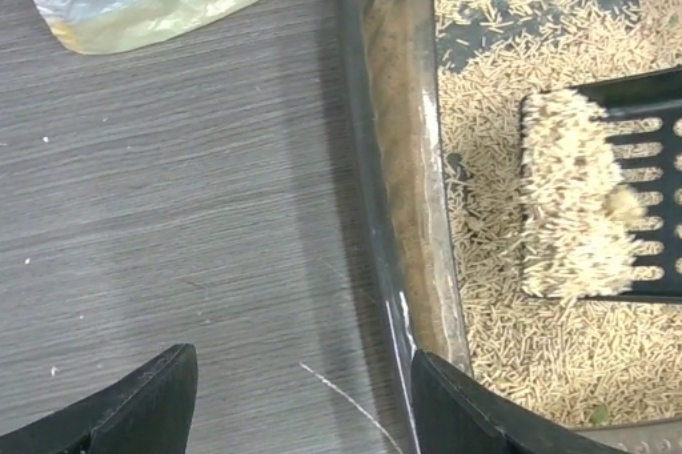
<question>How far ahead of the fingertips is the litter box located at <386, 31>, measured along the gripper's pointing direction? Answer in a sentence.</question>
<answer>Depth-wise, along the approach, the litter box located at <386, 31> lies in front of the fingers by 15.1 centimetres.</answer>
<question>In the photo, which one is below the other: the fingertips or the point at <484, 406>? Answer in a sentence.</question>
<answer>The point at <484, 406> appears below the fingertips in the photo.</answer>
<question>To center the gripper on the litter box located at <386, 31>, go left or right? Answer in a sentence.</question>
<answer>To bring the tool in line with the litter box located at <386, 31>, nudge it right.</answer>
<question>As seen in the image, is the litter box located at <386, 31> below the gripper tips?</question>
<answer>No.</answer>
